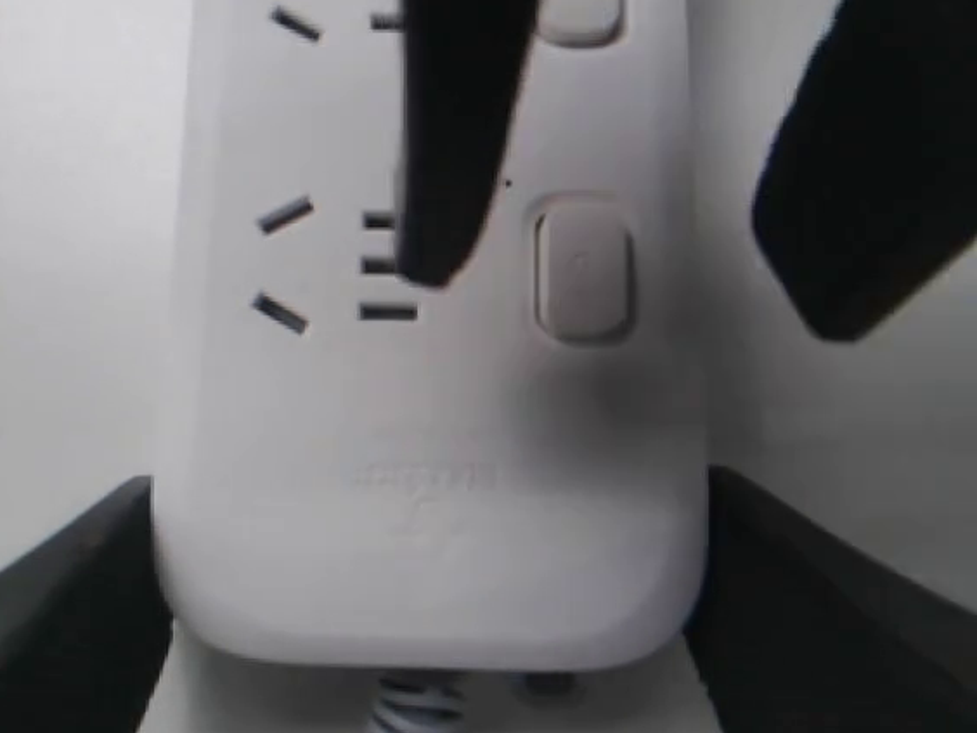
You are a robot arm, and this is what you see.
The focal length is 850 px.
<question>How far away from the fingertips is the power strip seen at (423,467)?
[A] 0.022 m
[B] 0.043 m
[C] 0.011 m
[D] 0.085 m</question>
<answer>A</answer>
